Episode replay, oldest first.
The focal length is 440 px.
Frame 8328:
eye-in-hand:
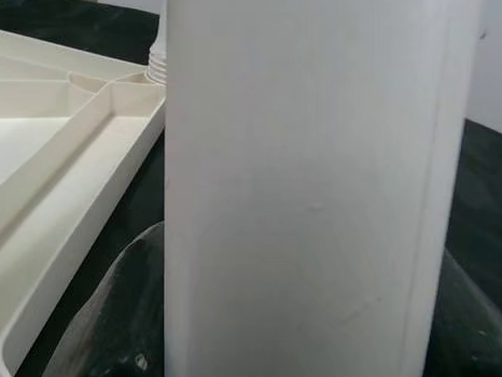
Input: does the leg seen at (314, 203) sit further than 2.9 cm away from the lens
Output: Yes
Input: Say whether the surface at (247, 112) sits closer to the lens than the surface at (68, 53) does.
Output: Yes
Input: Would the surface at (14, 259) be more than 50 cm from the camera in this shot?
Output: No
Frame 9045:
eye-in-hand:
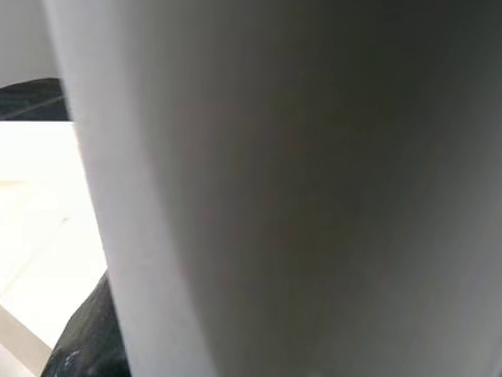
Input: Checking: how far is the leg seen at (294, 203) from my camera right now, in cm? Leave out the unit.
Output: 4.9
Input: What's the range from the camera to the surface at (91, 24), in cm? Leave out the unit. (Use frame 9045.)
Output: 5.0
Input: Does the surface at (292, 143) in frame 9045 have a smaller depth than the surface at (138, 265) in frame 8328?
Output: Yes
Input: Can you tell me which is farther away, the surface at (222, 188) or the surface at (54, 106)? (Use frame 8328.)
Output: surface at (54, 106)
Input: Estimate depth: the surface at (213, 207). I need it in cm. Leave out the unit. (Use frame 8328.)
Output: 5.6
